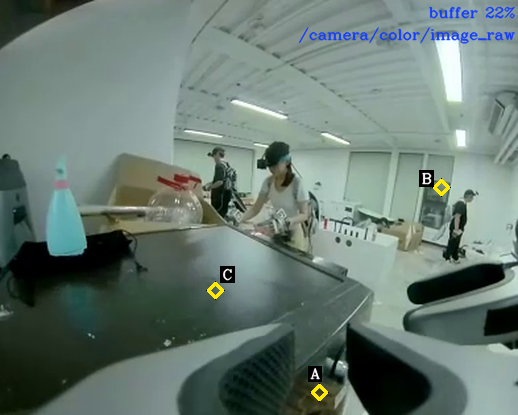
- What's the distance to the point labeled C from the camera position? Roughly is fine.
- Roughly 0.3 metres.
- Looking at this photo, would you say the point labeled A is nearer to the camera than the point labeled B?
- Yes.
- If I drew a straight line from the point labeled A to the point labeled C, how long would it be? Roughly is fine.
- Roughly 0.2 metres.
